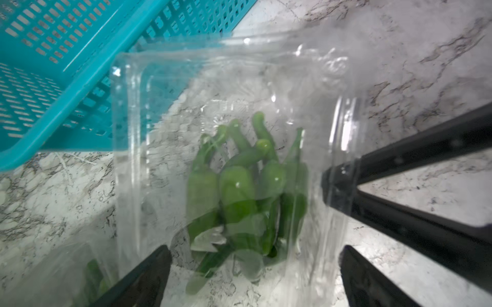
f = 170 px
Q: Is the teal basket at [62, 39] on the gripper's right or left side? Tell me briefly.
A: Confirmed: left.
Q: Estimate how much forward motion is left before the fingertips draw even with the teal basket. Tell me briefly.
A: 237 millimeters.
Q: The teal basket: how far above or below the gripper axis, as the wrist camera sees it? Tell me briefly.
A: Around 118 millimeters up, I think.
